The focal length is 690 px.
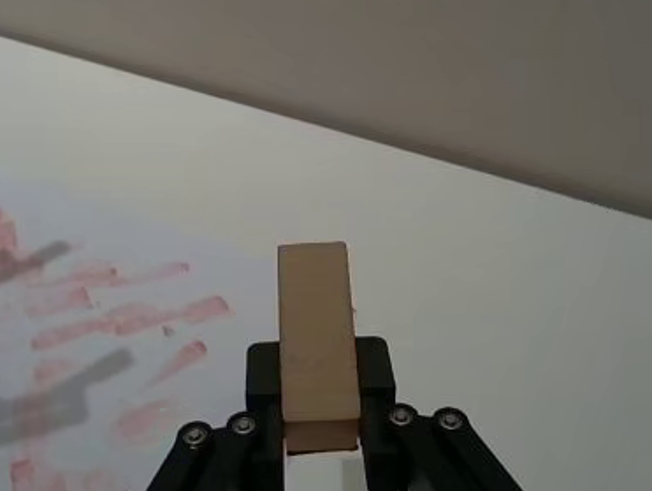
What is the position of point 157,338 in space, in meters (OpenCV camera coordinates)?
(-0.082, 0.045, 0.340)

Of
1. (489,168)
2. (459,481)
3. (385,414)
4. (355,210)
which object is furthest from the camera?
(489,168)

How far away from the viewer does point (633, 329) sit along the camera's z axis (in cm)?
33.9

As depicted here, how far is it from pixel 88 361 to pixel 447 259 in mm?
187

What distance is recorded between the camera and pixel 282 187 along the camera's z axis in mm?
407

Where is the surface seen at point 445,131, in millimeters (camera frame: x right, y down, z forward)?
(75, -72, 430)

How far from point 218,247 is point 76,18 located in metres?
0.24

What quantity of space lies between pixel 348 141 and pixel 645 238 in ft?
0.58

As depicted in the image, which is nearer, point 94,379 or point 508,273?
point 94,379

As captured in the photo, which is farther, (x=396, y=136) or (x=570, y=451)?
(x=396, y=136)

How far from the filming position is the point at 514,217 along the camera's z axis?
0.39m

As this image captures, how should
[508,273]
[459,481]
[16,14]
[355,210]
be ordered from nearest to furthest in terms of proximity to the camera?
[459,481] → [508,273] → [355,210] → [16,14]

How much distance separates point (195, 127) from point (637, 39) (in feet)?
0.86

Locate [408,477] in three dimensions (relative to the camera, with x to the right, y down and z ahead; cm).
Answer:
(1.7, 4.7, 14.6)

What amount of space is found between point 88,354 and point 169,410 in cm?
5.2

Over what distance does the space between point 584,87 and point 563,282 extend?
0.11m

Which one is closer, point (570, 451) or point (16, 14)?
point (570, 451)

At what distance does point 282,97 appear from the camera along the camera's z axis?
465 mm

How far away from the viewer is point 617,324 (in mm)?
341

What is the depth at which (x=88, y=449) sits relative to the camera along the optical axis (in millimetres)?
305

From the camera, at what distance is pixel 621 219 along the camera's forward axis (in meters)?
0.38

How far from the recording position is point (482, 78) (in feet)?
1.30

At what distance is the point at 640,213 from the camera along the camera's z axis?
41.3 centimetres
